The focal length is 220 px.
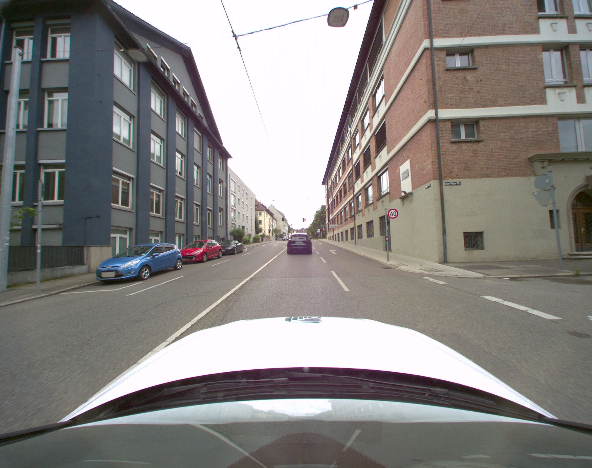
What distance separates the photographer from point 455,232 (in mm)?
10689

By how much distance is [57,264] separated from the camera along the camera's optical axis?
9557 millimetres

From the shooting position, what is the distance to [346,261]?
13009 millimetres

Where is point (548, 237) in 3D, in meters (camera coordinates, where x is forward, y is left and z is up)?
(10.56, -11.83, -0.23)

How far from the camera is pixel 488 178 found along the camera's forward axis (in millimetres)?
10841

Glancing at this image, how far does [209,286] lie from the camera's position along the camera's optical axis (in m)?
6.90

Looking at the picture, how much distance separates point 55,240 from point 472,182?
20.9 m

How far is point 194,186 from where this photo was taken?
21.5 m

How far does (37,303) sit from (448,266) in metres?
14.2

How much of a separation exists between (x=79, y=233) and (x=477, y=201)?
768 inches

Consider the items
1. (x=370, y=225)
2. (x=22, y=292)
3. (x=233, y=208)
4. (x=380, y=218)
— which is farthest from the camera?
(x=233, y=208)

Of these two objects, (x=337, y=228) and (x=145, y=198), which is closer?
(x=145, y=198)

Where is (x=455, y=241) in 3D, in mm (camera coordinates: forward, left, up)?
(10695, -7502, -433)

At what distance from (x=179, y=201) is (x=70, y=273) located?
33.8 ft

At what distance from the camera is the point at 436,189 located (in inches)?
427

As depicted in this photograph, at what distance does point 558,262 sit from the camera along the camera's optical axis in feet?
31.6

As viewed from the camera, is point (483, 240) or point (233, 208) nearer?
point (483, 240)

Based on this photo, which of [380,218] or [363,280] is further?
[380,218]

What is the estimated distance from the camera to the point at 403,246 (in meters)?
14.5

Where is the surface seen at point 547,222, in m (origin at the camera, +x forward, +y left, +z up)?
(10.65, -11.90, 0.48)

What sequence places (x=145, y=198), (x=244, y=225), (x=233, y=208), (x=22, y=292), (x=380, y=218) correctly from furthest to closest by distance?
(x=244, y=225) → (x=233, y=208) → (x=380, y=218) → (x=145, y=198) → (x=22, y=292)

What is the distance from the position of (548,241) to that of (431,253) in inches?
205

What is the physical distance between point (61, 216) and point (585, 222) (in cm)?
2884
